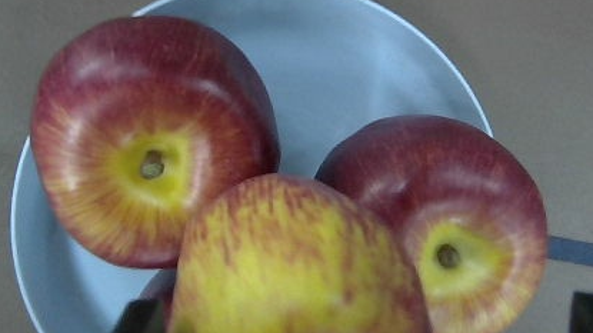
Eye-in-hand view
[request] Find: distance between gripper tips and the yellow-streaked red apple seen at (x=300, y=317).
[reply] 27 mm
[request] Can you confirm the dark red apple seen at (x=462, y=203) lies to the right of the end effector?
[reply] Yes
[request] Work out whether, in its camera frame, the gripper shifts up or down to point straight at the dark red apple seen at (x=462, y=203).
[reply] Up
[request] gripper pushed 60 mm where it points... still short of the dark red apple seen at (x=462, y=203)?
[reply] No
